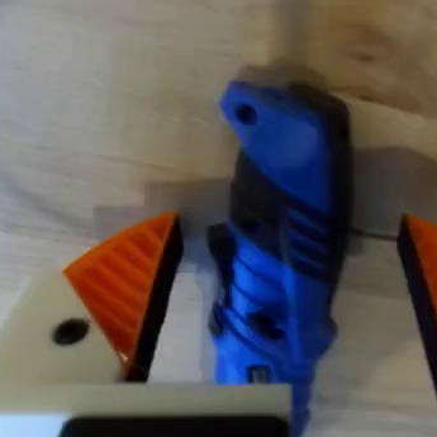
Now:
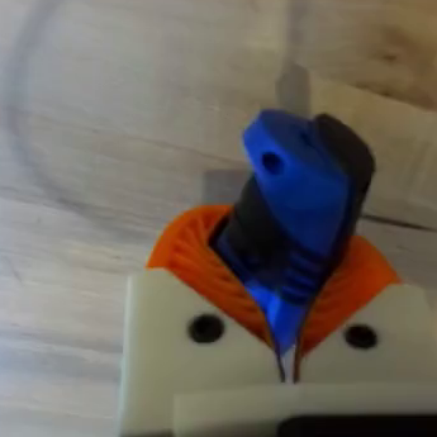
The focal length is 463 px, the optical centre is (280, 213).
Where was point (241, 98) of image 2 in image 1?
[202, 107]
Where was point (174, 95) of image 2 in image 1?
[126, 107]
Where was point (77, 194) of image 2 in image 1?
[30, 217]
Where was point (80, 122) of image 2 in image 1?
[24, 139]
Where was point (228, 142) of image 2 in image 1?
[191, 156]
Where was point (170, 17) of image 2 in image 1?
[114, 19]
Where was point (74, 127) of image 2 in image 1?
[18, 145]
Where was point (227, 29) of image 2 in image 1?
[180, 31]
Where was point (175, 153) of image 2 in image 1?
[133, 170]
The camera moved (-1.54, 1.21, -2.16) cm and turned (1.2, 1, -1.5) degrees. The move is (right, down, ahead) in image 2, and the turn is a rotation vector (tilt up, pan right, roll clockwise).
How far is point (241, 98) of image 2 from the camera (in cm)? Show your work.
In image 1: (202, 107)
Lens distortion: small
Without the rotation = (202, 107) rotated by (-1.2, -1, 1.5) degrees = (197, 115)
Shift in x = 197 - 241 = -44 px
Pixels from centre = 197 - 280 = -83 px
Depth = (focal length * move right - pixels from centre * move ahead) / shift = (463 * (-1.54) - (-83) * (-2.16)) / (-44) = (-713.02 - 179.28) / (-44) = -892.3 / (-44) = 20.3 cm
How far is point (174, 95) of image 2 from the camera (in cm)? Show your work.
In image 1: (126, 107)
Lens distortion: small
Without the rotation = (126, 107) rotated by (-1.2, -1, 1.5) degrees = (120, 112)
Shift in x = 120 - 174 = -54 px
Pixels from centre = 120 - 280 = -160 px
Depth = (focal length * move right - pixels from centre * move ahead) / shift = (463 * (-1.54) - (-160) * (-2.16)) / (-54) = (-713.02 - 345.6) / (-54) = -1058.62 / (-54) = 19.6 cm
